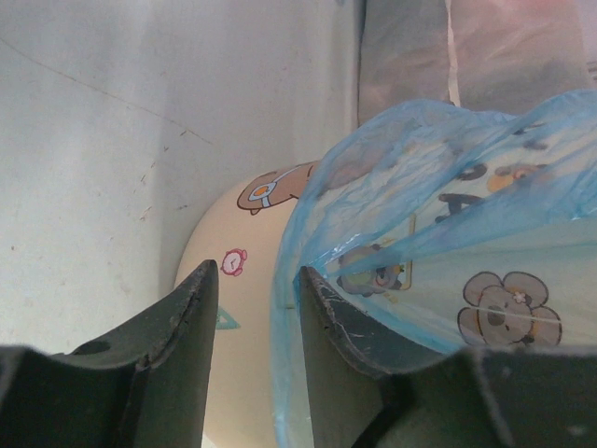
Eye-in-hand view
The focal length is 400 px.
Tell me how far into the scene the cartoon-printed bin wall @ (248, 308) sits, measured from the camera. Use centimetres. Answer: 19.1 centimeters
Determine whether the surface at (354, 371) is located at a distance greater than 9.2 centimeters from the camera. Reply YES or NO. Answer: NO
I want to know how far the cartoon-printed bin wall @ (248, 308) is from the surface at (368, 113). Use centimetres. Answer: 38.8 centimeters
I need to know: is the surface at (156, 420) over 10 centimeters from the camera? Reply YES or NO. Answer: NO
I'd like the distance from the camera to the surface at (106, 136). Use centimetres. Answer: 20.4 centimeters
Compute the depth of the surface at (368, 113) in camera coordinates. Use centimetres. Answer: 51.6 centimeters
what's the real distance the surface at (156, 420) to the surface at (439, 379)
Use centimetres. Answer: 4.6 centimeters
